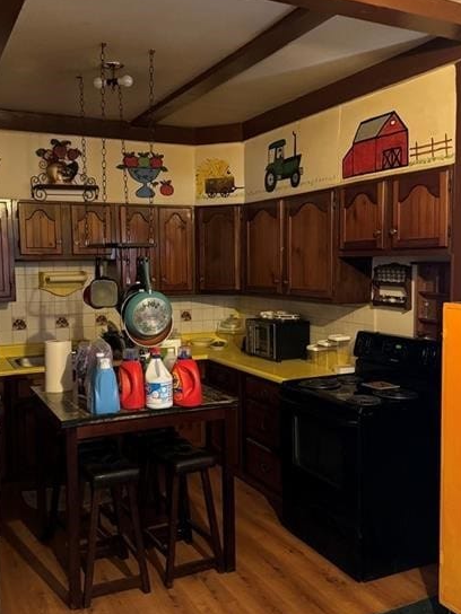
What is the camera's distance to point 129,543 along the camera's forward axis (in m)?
3.23

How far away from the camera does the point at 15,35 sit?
2712 mm

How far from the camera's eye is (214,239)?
4.63 meters

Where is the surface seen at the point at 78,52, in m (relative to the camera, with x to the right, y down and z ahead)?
(-0.75, -1.26, 2.95)

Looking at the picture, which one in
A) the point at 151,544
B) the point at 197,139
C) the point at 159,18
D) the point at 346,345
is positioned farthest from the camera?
the point at 197,139

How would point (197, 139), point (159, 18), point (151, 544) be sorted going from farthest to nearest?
point (197, 139) → point (151, 544) → point (159, 18)

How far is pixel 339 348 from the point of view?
3921mm

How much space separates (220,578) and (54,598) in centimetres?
78

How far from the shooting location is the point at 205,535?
3202mm

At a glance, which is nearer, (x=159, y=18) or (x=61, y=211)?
(x=159, y=18)

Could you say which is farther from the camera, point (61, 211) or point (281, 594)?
point (61, 211)

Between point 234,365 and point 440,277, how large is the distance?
4.78 ft

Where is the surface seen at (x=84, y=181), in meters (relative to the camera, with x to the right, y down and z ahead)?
(-1.05, -0.90, 4.29)

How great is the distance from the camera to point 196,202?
4.68 metres

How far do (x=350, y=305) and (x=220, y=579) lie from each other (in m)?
1.76

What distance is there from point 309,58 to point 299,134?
2.62 feet

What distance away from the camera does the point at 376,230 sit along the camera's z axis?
3247 mm

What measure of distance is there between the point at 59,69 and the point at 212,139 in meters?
1.59

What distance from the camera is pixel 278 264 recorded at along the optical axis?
4108 millimetres

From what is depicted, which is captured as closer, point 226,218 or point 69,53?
point 69,53

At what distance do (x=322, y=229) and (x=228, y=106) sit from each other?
3.64 feet

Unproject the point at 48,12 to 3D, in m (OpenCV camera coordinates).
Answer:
(-0.76, -1.23, 2.48)

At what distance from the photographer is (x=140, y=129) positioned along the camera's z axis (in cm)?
444
